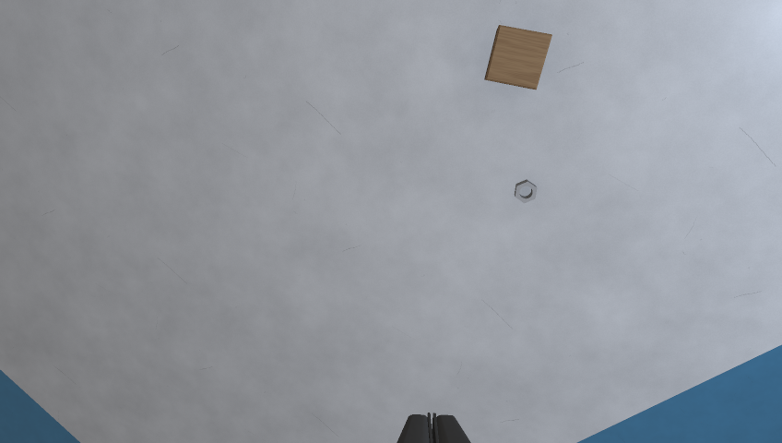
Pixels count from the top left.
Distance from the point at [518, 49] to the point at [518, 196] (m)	0.114
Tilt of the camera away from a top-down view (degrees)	21
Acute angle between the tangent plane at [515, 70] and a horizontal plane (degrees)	0
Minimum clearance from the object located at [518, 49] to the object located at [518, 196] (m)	0.071
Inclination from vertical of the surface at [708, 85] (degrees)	90
